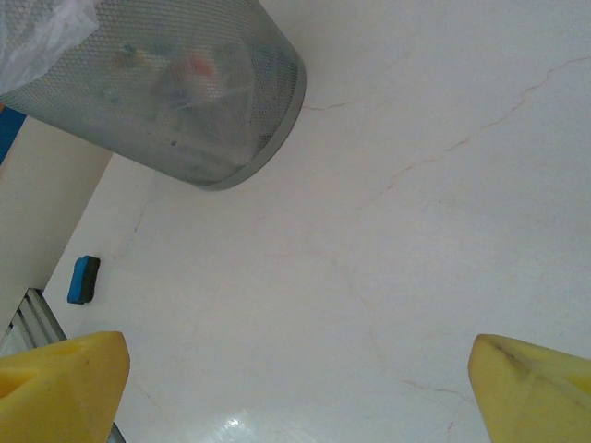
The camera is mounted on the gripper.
sensor-to-spot at (27, 343) distance (centimetres) = 61.0
closer one (the spot at (531, 250), the spot at (560, 388)) = spot at (560, 388)
the spot at (489, 22) z distance from camera (centimetres) = 29.8
the spot at (137, 279) depth (centimetres) = 47.7
the spot at (69, 268) vs the spot at (133, 357) farther = spot at (69, 268)
